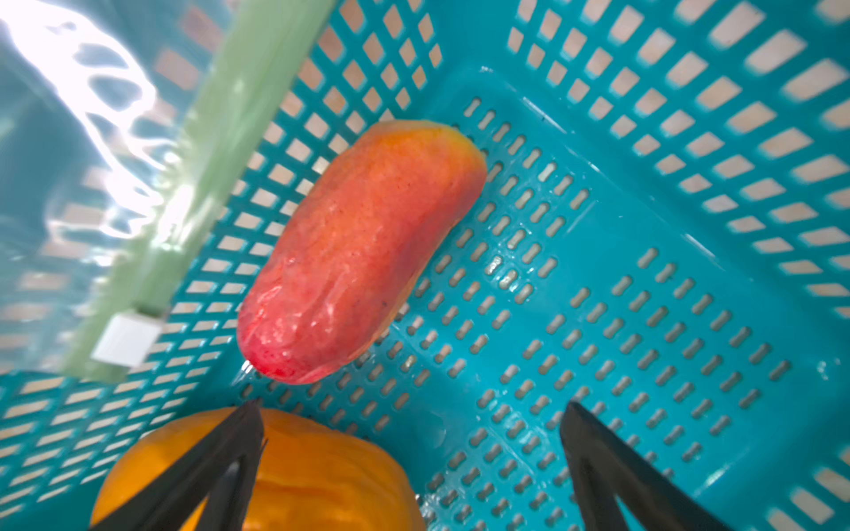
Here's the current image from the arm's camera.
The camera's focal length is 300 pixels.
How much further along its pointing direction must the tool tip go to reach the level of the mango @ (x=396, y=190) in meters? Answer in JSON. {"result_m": 0.040}
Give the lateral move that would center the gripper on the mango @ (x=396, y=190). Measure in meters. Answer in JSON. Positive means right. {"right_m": -0.007}
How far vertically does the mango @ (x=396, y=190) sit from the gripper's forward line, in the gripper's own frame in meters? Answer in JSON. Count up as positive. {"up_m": 0.060}
